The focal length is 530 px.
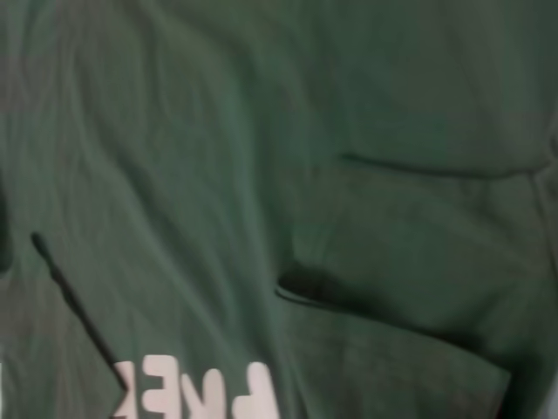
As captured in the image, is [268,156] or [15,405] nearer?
[268,156]

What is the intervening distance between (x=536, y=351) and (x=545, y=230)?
4.0cm

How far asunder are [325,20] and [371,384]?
16.9 centimetres

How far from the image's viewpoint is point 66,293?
0.39 metres

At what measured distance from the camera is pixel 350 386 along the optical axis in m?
0.22

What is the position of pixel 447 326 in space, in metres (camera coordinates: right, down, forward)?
(0.060, 0.042, 0.197)

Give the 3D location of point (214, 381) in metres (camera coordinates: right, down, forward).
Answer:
(-0.036, 0.089, 0.279)

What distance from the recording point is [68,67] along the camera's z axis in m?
0.43

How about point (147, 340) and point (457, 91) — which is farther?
point (147, 340)

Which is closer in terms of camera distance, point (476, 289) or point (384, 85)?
point (476, 289)

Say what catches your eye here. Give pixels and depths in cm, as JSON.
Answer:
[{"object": "shirt", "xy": [219, 131], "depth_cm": 29.8}]

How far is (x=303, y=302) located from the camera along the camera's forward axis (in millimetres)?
244

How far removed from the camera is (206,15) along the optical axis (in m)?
0.32

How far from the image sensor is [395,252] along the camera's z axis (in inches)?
8.51

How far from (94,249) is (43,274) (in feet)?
0.23

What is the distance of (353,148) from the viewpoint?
23.8 cm

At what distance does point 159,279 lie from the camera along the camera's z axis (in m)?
0.32

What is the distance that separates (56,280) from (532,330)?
0.34 metres
